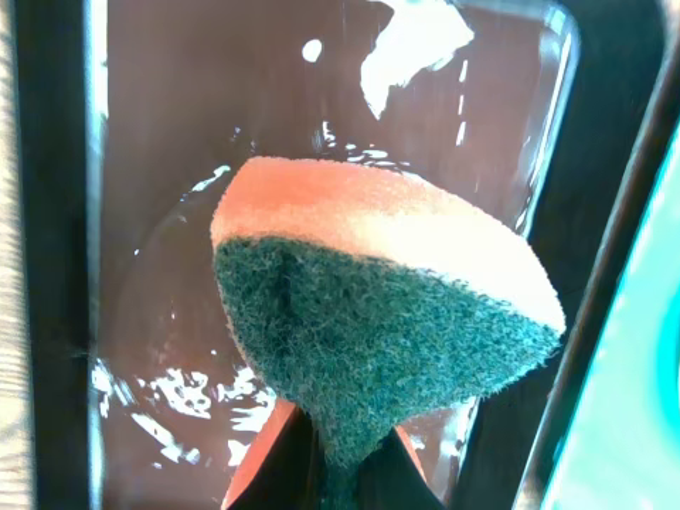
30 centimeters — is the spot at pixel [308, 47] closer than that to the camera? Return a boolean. true
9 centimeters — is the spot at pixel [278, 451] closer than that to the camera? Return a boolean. true
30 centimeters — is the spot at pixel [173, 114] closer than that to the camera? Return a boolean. true
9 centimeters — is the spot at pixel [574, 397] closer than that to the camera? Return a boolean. false
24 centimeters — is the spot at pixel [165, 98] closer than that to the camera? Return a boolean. true
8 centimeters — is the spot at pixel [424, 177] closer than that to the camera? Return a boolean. false
